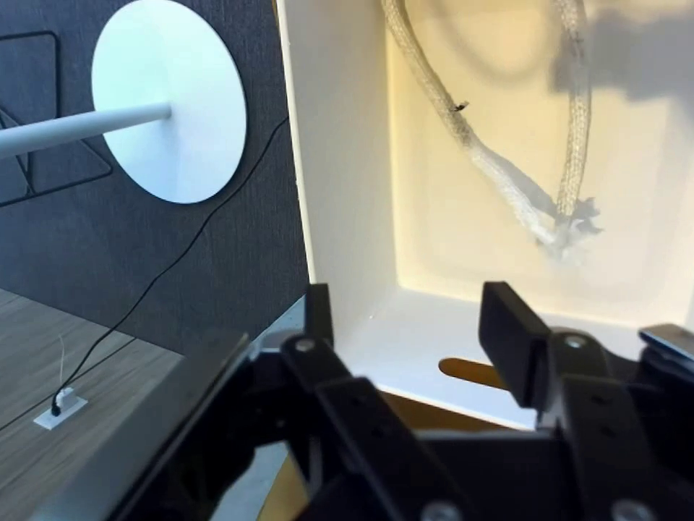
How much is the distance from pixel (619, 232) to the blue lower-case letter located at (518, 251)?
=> Not in the image.
